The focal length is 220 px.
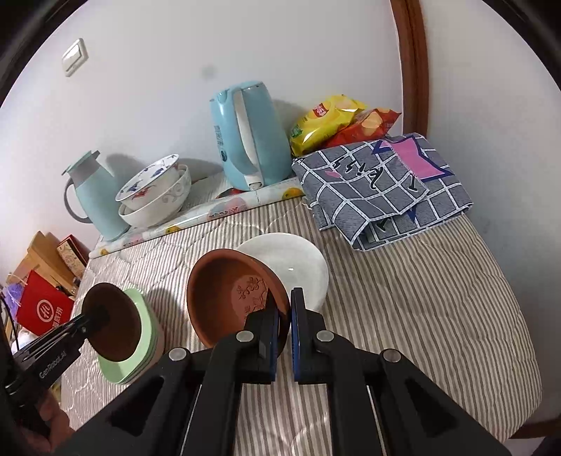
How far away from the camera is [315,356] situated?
70 mm

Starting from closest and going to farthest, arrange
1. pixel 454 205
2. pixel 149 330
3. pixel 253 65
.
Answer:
1. pixel 149 330
2. pixel 454 205
3. pixel 253 65

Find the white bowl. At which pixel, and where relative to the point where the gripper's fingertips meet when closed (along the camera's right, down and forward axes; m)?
(295, 263), offset (0.011, -0.007, 0.128)

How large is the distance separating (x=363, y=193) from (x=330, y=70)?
1.098ft

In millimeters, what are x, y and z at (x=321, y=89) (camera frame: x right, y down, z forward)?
(86, -352, 414)

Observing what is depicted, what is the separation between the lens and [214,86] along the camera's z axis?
0.38m

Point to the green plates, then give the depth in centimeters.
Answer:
(147, 337), 21.4 centimeters

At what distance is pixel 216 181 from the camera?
498mm

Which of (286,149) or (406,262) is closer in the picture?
(406,262)

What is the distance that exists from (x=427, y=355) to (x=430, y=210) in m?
0.22

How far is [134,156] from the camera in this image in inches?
17.58

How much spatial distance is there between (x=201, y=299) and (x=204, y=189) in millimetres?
420

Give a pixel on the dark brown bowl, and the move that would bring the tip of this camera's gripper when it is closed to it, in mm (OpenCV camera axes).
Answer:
(112, 323), offset (-165, 44, 15)

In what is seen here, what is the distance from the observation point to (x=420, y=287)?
23.1cm

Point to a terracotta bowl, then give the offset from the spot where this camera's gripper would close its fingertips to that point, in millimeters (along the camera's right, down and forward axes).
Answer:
[228, 298], offset (-37, 2, 2)

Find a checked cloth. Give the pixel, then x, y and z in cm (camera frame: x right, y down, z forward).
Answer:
[382, 186], at (15.3, -8.2, 30.7)

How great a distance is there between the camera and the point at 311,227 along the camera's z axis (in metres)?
0.34

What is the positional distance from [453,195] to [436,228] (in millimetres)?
63

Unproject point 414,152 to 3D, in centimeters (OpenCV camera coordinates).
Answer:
(22.6, -15.0, 30.5)

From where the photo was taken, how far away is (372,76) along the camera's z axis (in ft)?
1.28

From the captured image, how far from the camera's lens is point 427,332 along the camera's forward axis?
0.19m

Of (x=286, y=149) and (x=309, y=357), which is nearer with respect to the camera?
(x=309, y=357)
